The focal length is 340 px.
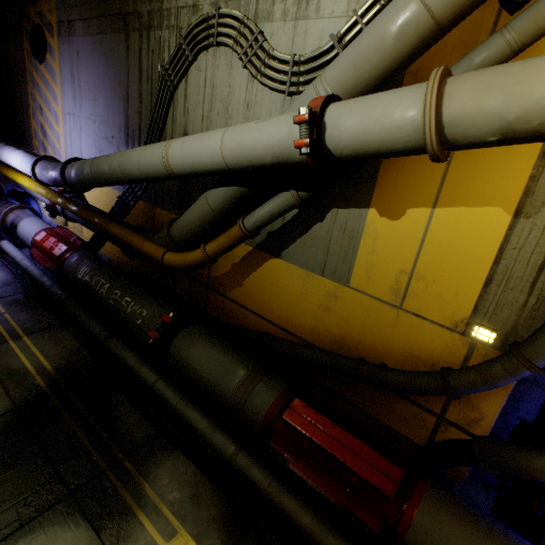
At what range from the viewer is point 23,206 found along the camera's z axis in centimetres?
868

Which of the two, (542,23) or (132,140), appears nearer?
(542,23)

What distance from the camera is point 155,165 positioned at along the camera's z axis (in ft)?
14.1

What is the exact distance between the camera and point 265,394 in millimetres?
4170

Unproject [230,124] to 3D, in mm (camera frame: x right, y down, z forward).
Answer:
(-630, -2177, 4944)

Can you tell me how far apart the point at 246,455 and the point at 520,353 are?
289 centimetres

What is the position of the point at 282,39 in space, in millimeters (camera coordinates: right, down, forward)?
(120, -2882, 4141)

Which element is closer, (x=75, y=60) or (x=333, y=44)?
(x=333, y=44)

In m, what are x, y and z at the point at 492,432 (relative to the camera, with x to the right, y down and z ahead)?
(2.56, 1.86, 4.22)

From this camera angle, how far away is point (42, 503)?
131 inches

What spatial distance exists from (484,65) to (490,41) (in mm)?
170

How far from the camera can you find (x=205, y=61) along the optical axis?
4.95m

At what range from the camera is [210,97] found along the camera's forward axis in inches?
199

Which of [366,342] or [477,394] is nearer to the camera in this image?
[477,394]

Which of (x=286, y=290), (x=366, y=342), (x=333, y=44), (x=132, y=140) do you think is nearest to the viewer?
(x=333, y=44)

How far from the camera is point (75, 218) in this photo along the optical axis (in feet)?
23.4

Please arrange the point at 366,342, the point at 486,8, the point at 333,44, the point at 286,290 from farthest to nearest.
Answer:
the point at 286,290 > the point at 366,342 > the point at 333,44 > the point at 486,8

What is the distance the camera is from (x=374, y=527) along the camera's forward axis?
324 centimetres

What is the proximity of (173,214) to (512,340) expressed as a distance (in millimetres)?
5271

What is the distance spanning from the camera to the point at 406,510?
3.24 metres

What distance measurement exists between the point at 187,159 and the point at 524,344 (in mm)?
3848

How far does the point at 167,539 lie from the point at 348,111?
4.13m

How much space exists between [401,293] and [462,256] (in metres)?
0.75
